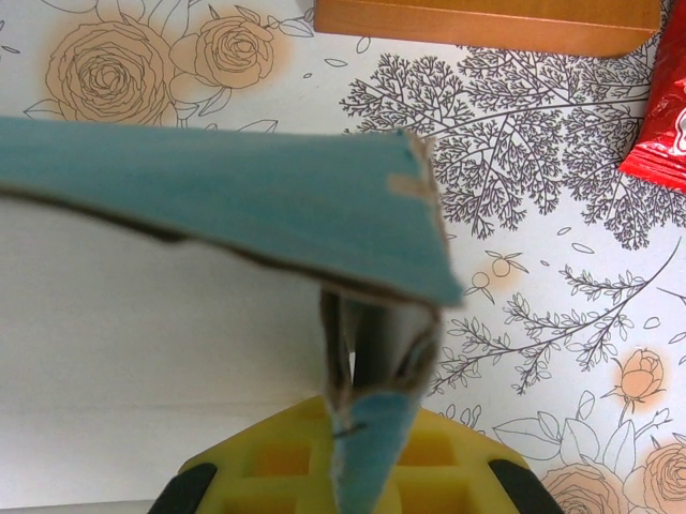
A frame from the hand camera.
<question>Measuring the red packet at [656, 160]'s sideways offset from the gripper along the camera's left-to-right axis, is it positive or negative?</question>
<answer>positive</answer>
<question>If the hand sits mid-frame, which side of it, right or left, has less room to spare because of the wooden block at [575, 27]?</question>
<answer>right</answer>
